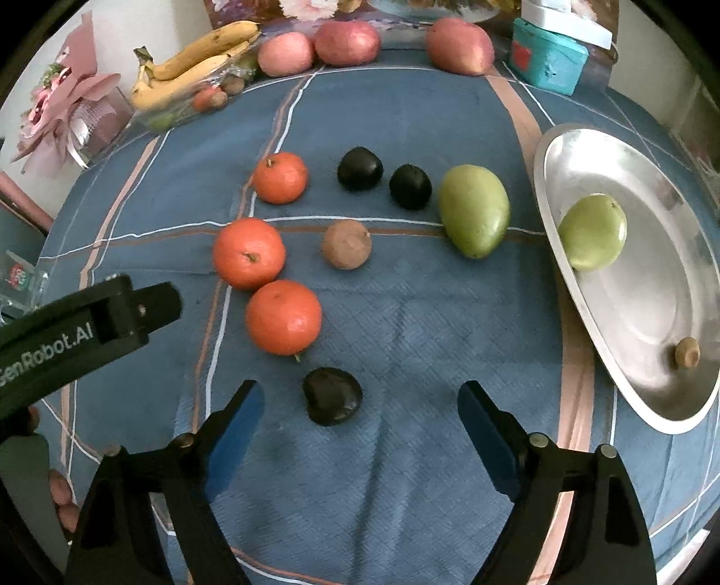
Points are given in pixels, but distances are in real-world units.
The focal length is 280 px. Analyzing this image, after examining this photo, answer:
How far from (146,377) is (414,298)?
17.9cm

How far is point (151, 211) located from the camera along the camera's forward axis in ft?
0.633

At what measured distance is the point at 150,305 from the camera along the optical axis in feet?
0.275

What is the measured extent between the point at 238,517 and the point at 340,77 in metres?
0.375

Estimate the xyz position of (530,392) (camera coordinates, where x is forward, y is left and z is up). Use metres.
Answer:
(0.112, -0.084, -0.041)

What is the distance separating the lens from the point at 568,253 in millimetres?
114

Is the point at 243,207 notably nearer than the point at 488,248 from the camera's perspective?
No

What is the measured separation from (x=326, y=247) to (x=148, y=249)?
166 mm

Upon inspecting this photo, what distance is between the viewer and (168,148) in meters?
0.229

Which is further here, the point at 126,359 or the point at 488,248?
the point at 126,359

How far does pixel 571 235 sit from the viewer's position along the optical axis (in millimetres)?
108

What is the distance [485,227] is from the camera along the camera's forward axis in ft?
0.375

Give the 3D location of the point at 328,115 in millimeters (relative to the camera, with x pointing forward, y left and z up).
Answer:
(190, 26, 163)

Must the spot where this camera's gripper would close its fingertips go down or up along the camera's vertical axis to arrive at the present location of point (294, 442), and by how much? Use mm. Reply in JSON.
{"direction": "down", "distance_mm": 28}

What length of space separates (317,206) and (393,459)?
0.479 feet

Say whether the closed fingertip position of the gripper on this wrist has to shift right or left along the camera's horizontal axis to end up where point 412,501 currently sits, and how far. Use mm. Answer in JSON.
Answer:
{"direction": "right", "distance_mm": 24}

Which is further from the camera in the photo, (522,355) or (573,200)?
(573,200)

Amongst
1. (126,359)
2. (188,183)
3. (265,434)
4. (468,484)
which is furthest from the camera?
(188,183)

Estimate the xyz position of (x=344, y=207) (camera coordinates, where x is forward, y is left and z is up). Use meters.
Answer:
(0.157, 0.008, 0.060)

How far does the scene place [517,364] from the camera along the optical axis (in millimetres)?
117

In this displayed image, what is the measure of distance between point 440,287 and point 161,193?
0.260 m

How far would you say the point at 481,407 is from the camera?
0.087m

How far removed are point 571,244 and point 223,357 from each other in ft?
0.649

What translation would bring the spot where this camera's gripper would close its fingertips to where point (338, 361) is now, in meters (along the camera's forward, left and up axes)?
(0.001, 0.011, 0.012)

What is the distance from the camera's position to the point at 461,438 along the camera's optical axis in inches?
4.38

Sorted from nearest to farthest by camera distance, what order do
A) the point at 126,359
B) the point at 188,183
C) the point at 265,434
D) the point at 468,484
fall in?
the point at 468,484
the point at 265,434
the point at 126,359
the point at 188,183

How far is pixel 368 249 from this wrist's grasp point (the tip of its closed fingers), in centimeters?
6.6
